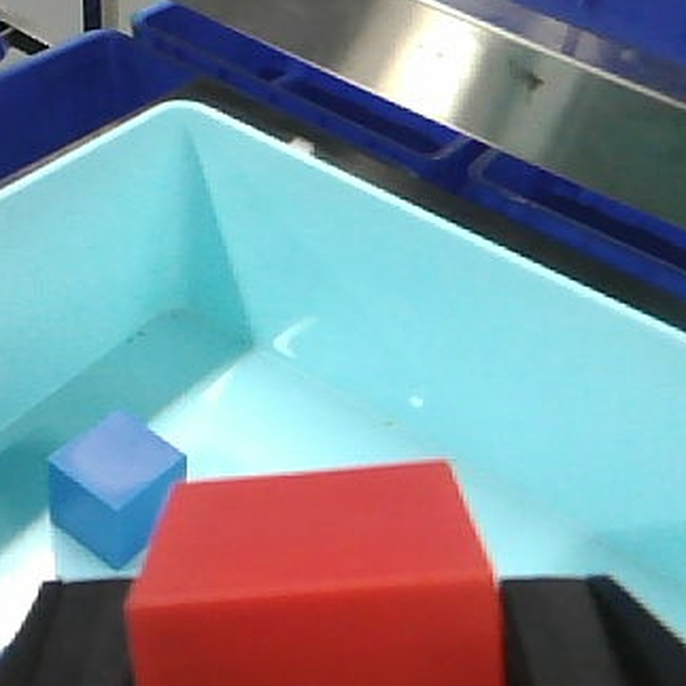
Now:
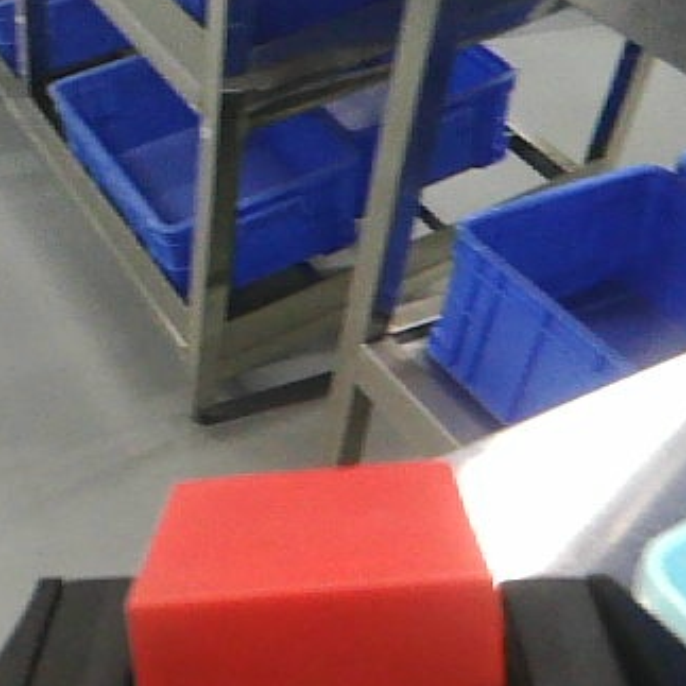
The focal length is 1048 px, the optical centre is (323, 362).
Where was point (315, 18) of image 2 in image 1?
out of view
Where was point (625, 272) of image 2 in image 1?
hidden
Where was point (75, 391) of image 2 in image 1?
out of view
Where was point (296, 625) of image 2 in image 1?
moved
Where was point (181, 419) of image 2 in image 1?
out of view
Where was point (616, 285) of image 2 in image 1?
hidden
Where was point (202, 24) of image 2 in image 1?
out of view
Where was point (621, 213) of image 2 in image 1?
[85, 85]
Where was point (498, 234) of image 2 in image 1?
out of view
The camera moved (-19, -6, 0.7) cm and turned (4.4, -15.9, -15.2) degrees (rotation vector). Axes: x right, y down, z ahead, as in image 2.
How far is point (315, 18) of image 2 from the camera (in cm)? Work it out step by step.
In image 1: out of view, so can't triangulate
Depth by eye: about 121.4 cm
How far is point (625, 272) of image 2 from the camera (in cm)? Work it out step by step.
In image 1: hidden, so can't triangulate
Depth by eye: about 122.3 cm
